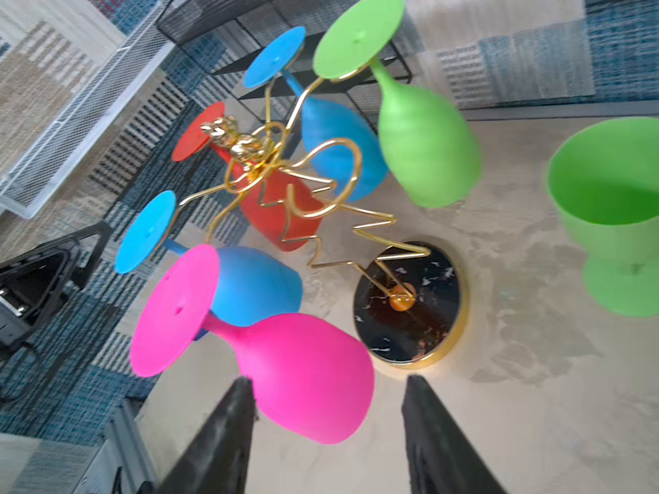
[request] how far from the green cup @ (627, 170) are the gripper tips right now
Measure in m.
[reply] ~0.299 meters
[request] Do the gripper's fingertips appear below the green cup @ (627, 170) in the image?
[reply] yes
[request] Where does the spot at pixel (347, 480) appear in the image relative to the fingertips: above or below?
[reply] below
